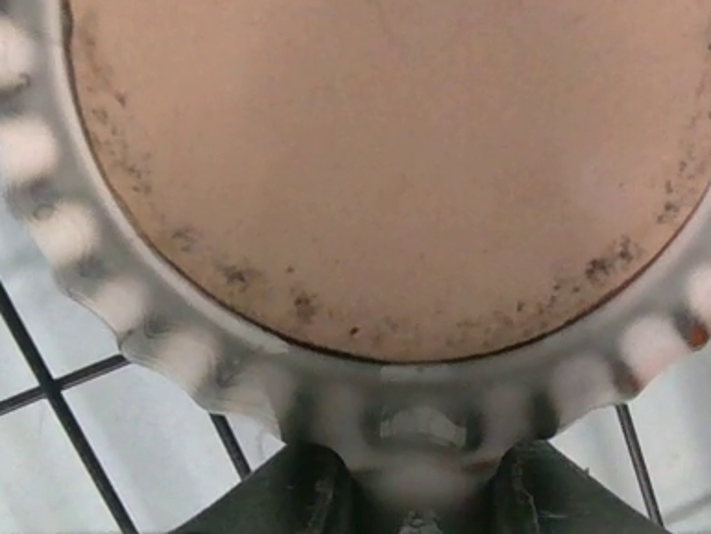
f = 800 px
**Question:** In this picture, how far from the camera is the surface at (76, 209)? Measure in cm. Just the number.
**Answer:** 9.7

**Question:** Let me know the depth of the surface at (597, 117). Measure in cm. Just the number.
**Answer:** 9.3

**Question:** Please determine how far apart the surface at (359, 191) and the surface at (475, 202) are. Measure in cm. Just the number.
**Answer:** 1.4

